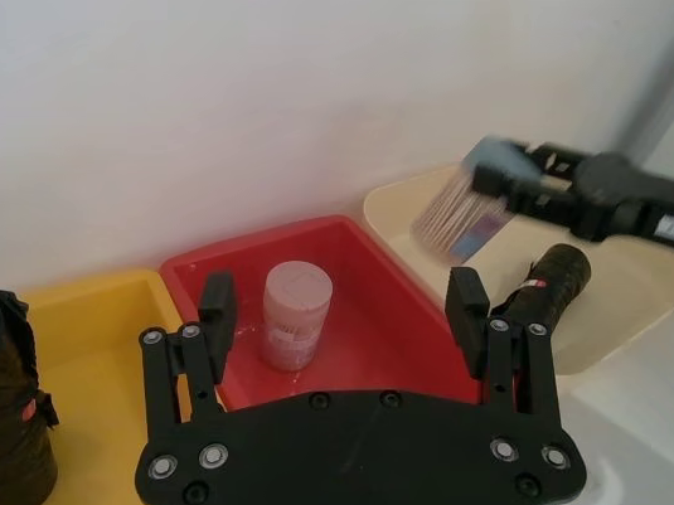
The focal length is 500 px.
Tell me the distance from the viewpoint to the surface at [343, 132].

0.45 metres

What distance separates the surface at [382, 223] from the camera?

0.55 metres

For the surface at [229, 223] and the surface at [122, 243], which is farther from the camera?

The surface at [229, 223]

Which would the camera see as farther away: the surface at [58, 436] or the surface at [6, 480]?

The surface at [58, 436]

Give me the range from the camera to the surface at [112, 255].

0.36 metres

